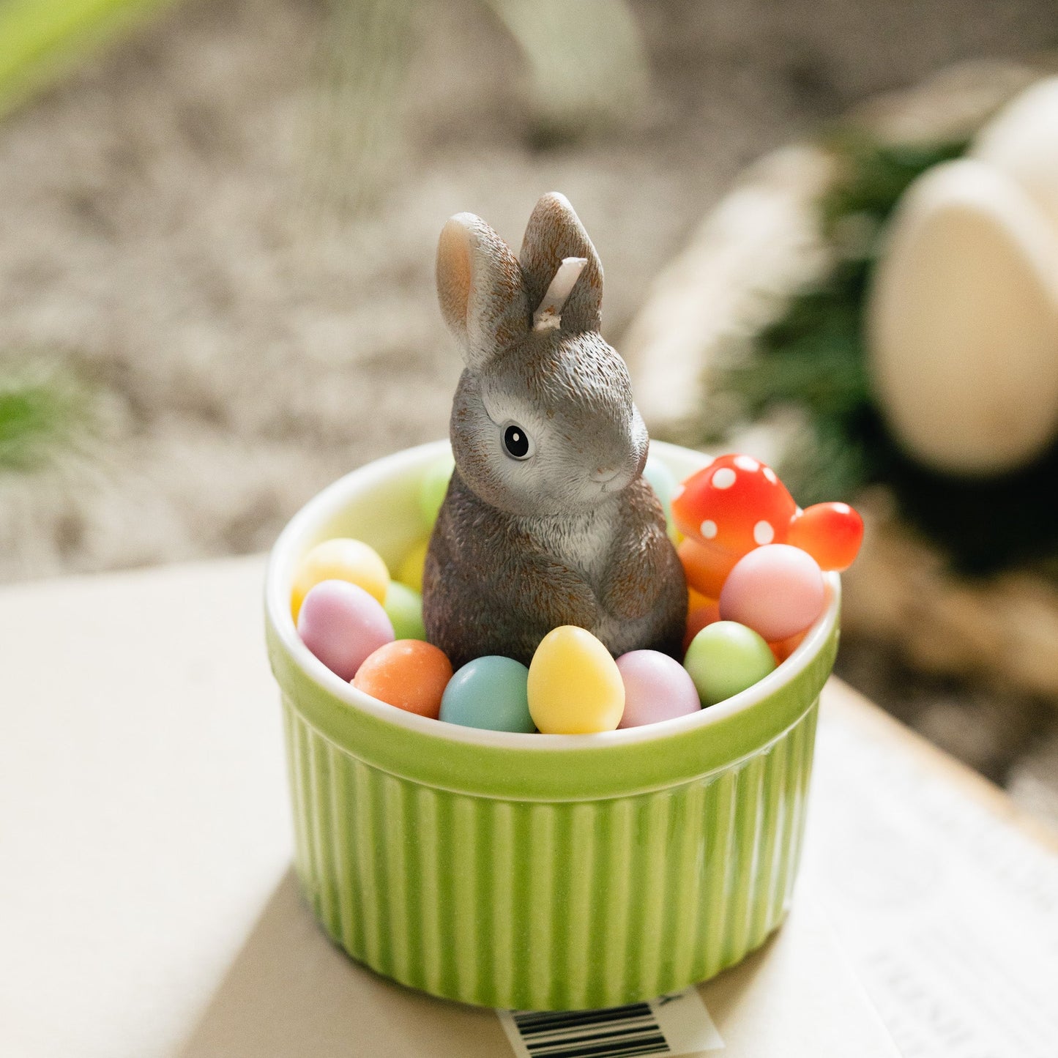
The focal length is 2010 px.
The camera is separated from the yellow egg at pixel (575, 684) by 30 cm.
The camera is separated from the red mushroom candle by 34 cm.
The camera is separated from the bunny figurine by 31 cm.
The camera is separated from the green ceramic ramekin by 31 cm.
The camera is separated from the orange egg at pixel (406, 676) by 32 cm.
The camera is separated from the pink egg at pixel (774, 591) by 33 cm.
